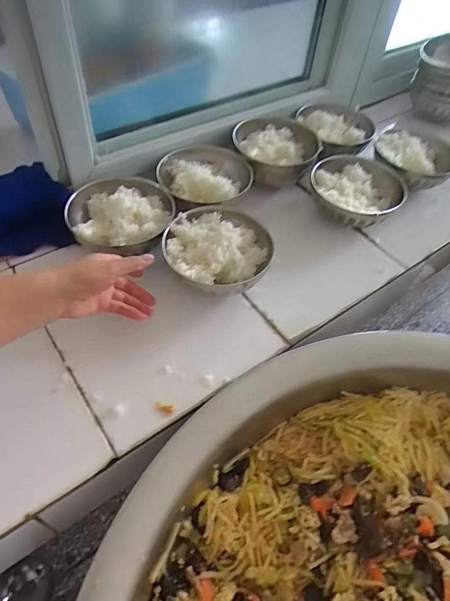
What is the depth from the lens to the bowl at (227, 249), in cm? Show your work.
Edges: (161, 248), (274, 248)
Actual size parallel to the image plane ≈ 15.7 cm
Size in the image = 274 - 161 = 113 px
Focal length ≈ 410 px
Depth = focal length × actual size / size in the image = 410 × 15.7 / 113 = 57.0 cm
